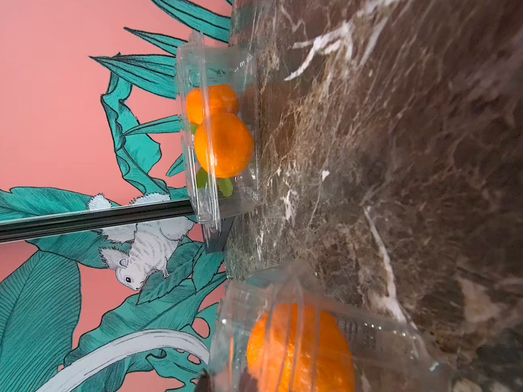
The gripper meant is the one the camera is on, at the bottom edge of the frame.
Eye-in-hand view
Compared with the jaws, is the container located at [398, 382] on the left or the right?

Right.

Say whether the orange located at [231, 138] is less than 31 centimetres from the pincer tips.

Yes.

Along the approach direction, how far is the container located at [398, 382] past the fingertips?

2.5 centimetres.

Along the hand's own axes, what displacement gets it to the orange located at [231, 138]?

0.6 centimetres right, 4.3 centimetres up, 21.9 centimetres forward.

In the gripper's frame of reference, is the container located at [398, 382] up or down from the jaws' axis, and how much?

3.0 centimetres down.

